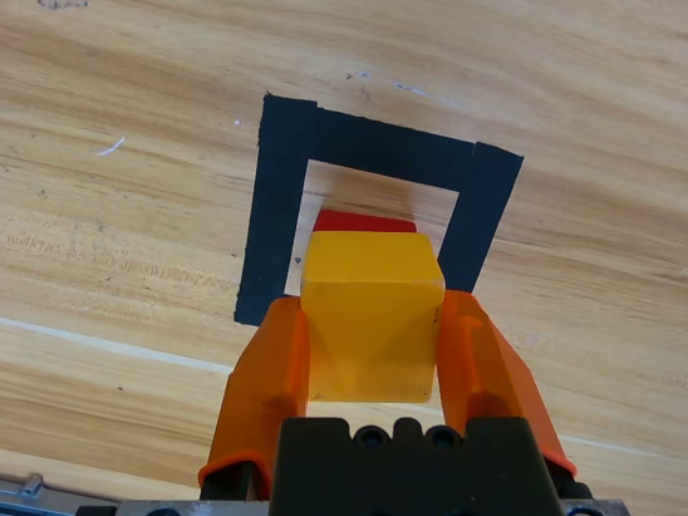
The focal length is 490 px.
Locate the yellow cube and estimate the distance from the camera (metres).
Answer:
(370, 313), 0.134 metres

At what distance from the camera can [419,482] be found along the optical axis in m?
0.070

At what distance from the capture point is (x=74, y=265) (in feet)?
0.732

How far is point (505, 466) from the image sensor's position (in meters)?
0.072

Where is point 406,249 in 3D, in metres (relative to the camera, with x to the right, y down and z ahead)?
(0.019, -0.002, 0.149)

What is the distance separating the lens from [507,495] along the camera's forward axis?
0.067 metres

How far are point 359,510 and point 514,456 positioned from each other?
2.6 centimetres

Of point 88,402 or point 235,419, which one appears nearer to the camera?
point 235,419

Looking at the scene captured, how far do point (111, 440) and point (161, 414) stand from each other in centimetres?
3.7

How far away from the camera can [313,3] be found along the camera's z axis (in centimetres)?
17.6

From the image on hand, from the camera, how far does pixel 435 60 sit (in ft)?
0.593

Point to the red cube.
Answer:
[363,224]

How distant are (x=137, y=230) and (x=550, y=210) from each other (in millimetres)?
175

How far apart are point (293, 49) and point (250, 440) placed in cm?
14.2

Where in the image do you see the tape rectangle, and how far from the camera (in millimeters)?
(279, 224), 210 millimeters

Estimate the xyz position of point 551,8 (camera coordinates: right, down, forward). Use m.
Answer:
(0.072, -0.086, 0.172)

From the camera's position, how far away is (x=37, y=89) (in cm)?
19.3

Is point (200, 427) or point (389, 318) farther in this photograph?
point (200, 427)

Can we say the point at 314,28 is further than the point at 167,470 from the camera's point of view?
No

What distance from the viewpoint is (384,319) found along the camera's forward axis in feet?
0.444
